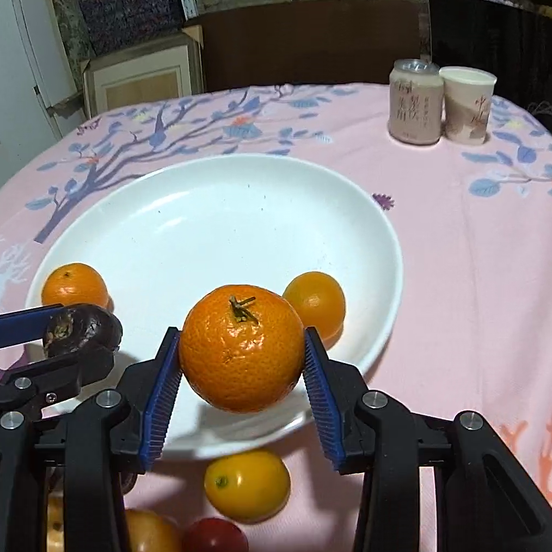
### Turn the photo upside down with a half-turn. Is the paper cup then to the right or left of the small orange fruit at 242,336?
Left.

### If the picture loses rows of pixels from its bottom, does the paper cup outlast the small orange fruit at 242,336?
Yes.

### Reading the image from its top edge downward, does the small orange fruit at 242,336 come after the paper cup?
Yes.

### Suppose a light puff of air blows the paper cup slightly toward the camera's left. Do the paper cup and the small orange fruit at 242,336 end up further apart or closer together?
Closer together.

